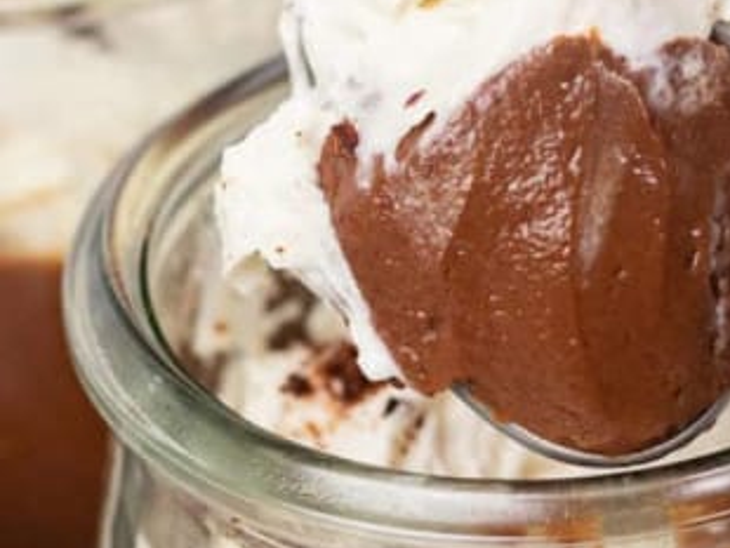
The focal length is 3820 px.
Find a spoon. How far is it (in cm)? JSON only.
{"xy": [589, 455], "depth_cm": 27.7}
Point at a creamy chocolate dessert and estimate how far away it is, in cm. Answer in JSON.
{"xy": [561, 64], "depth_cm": 26.3}
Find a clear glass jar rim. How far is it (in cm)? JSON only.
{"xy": [526, 506], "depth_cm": 26.2}
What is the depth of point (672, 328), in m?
0.269
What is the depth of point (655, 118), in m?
0.263
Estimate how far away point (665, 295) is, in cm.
26.7
